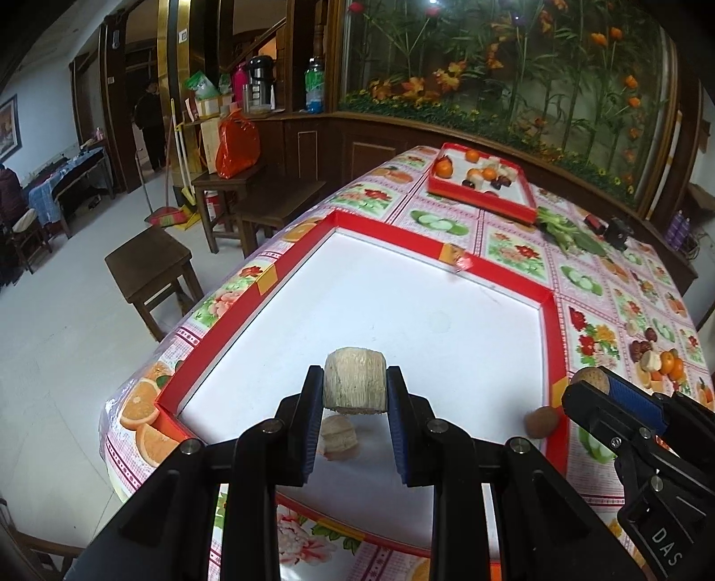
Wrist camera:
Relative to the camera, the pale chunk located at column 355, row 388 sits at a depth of 85 mm.
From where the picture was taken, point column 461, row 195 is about 357 mm away.
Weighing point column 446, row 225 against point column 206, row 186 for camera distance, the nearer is point column 446, row 225.
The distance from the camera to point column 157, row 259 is 609 mm.
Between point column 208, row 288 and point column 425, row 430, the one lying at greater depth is point column 208, row 288.
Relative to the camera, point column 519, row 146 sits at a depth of 858 mm.
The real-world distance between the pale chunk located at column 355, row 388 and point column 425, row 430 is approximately 27 mm.
